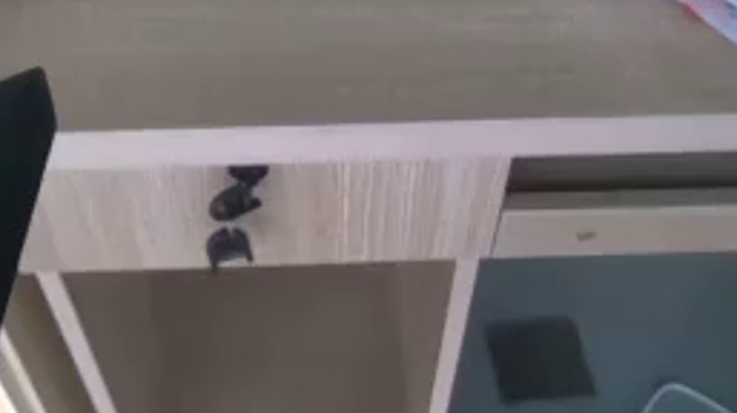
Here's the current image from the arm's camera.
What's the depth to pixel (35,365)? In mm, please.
680

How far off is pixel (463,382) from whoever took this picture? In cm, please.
112.4

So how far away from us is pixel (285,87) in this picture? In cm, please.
47.6

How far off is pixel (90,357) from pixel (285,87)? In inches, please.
12.3

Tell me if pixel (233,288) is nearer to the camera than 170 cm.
Yes.

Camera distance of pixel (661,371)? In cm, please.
114.0

